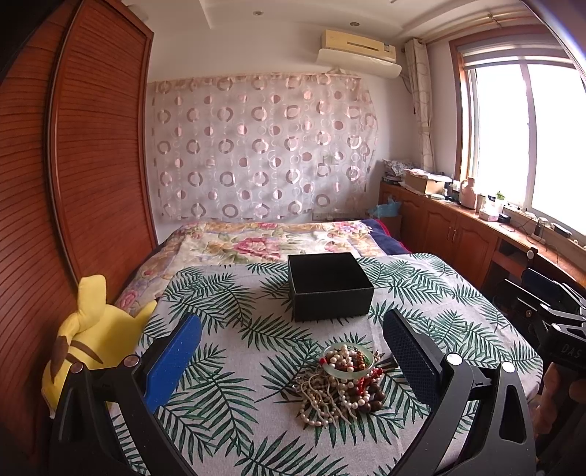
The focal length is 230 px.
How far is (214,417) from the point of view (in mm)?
195

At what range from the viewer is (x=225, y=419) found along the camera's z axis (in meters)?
0.195

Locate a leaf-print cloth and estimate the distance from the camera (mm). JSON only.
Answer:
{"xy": [226, 370], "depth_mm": 262}

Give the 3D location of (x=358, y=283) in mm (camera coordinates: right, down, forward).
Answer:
(121, 62, 398)

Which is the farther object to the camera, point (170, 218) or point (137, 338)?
point (170, 218)

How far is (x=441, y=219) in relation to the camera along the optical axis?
144.5 centimetres

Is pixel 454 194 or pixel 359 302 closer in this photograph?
pixel 359 302

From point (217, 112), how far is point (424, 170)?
6.893ft

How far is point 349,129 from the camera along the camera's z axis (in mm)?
2000

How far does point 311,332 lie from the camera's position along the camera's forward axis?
1.092 ft

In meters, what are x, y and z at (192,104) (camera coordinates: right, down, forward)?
(-0.967, -1.394, 1.687)

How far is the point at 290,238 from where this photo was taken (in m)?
1.418

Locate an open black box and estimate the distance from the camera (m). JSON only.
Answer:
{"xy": [328, 283], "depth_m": 0.452}

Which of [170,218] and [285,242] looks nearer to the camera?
[285,242]

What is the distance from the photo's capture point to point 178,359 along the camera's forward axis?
82 millimetres

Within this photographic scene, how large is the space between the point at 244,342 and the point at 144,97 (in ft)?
4.738

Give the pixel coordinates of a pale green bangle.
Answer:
(348, 363)

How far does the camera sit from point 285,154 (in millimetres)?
2054

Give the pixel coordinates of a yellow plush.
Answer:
[88,348]

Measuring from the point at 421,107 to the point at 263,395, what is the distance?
2511 millimetres

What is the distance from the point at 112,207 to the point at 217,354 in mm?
965
